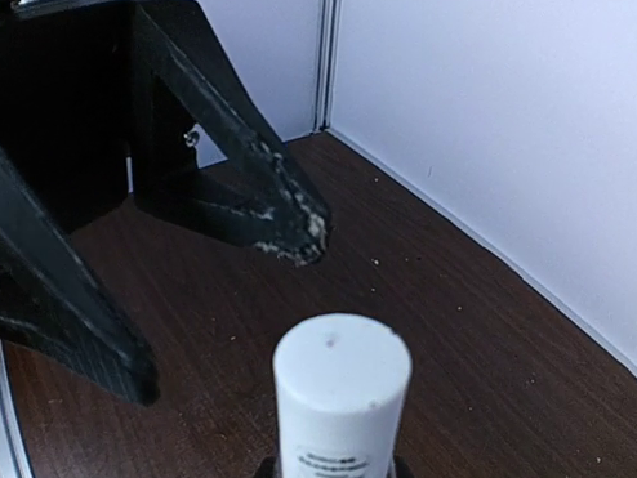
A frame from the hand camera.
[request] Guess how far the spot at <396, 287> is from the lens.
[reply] 60.1 centimetres
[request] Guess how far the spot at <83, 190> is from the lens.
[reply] 12.1 centimetres
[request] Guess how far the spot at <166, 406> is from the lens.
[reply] 44.1 centimetres
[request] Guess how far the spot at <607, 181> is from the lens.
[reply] 49.2 centimetres
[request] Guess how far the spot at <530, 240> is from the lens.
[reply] 63.0 centimetres
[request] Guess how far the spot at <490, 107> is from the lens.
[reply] 61.1 centimetres
